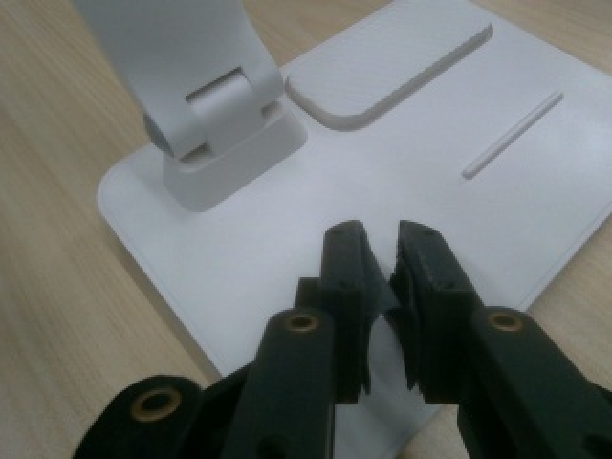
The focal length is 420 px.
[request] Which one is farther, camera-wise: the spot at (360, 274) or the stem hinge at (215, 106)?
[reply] the stem hinge at (215, 106)
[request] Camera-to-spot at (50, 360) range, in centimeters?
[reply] 12.6cm
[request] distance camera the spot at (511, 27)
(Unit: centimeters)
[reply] 16.3cm
